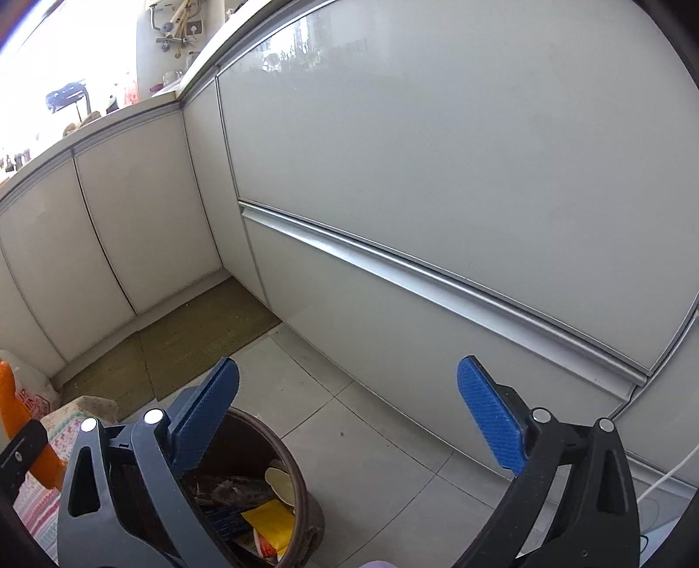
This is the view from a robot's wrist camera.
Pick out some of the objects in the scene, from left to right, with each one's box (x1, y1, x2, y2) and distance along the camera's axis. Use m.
brown floor mat: [62, 278, 280, 419]; 0.709 m
white kitchen cabinet: [76, 110, 221, 313]; 0.663 m
white kitchen cabinet: [183, 83, 266, 302]; 0.565 m
brown trash bin: [185, 408, 325, 568]; 0.332 m
white kitchen cabinet: [244, 208, 632, 467]; 0.349 m

